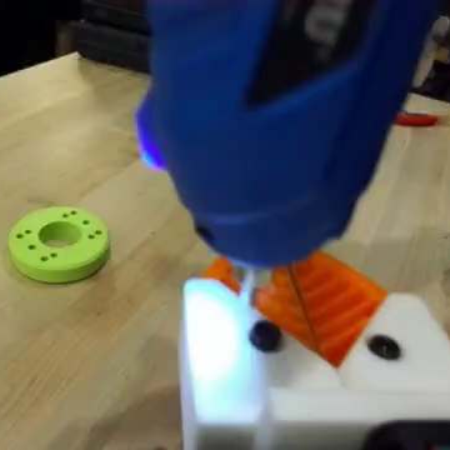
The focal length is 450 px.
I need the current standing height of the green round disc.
2.1 centimetres
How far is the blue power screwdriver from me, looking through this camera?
7.3 centimetres
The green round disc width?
8.4 centimetres
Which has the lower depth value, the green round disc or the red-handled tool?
The green round disc
